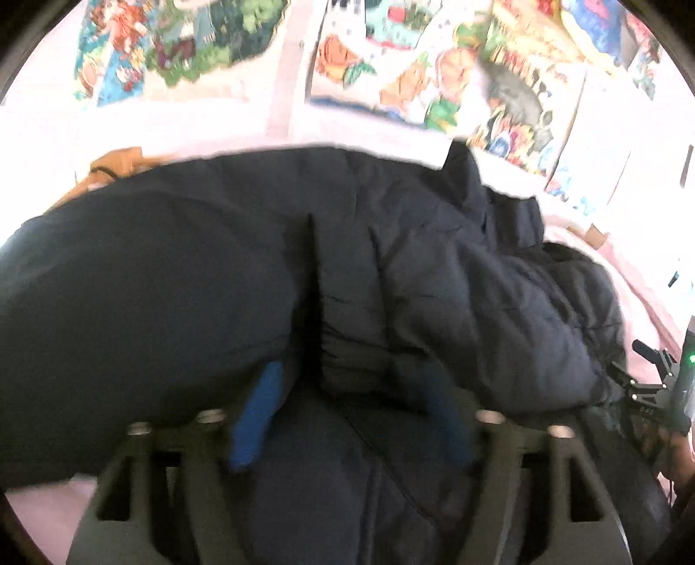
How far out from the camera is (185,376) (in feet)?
0.315

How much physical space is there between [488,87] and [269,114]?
39.1 cm

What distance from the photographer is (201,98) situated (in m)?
0.313

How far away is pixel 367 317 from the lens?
13.9 centimetres

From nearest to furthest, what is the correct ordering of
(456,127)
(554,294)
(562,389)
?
(562,389)
(554,294)
(456,127)

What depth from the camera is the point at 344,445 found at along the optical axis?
11.0cm

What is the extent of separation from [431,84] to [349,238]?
380 millimetres

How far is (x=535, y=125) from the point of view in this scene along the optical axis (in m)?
0.359

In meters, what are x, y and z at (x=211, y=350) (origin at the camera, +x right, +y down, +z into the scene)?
(-0.061, 0.025, 0.106)

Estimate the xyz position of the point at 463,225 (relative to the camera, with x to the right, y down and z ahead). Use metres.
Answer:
(0.131, -0.077, 0.278)

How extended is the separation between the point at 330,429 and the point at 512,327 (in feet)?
0.404

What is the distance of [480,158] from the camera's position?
427 millimetres

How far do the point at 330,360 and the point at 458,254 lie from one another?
11.9cm

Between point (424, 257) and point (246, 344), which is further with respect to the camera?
point (424, 257)

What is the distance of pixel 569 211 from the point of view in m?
0.494

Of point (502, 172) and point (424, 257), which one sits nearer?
point (424, 257)

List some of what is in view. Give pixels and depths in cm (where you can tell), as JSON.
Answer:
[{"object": "dark navy puffer jacket", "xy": [217, 283]}, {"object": "white wall", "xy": [287, 87], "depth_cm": 32.7}]

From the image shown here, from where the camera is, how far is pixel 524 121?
0.357 m
